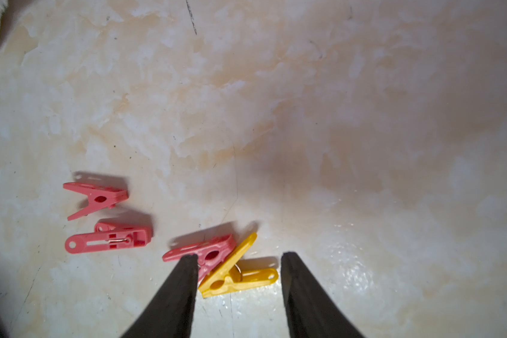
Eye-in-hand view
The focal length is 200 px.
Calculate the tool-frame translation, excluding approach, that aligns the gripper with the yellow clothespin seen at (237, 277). Left: 4 millimeters / down: 48 millimeters.
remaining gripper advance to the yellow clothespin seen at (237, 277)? 30 millimeters.
